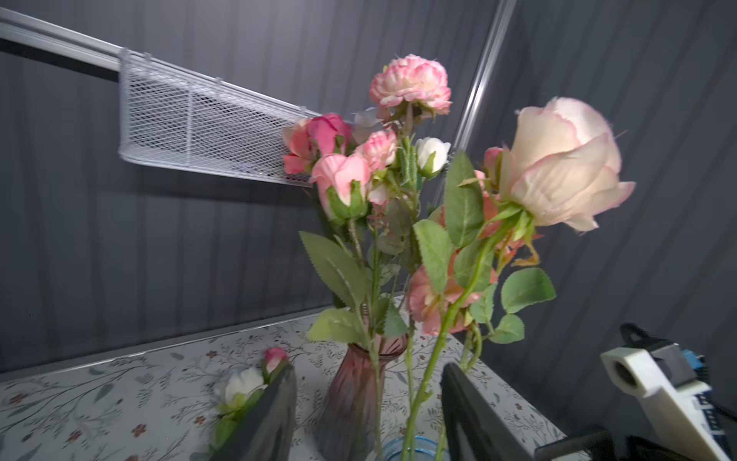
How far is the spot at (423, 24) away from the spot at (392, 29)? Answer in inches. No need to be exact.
4 in.
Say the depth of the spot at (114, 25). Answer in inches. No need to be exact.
13 in.
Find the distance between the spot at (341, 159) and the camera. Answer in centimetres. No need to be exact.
22 cm.
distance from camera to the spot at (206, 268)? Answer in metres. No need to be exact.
0.53 m.
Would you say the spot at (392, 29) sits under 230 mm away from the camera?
No.
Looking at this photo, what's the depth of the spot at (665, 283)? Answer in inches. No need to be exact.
19 in.
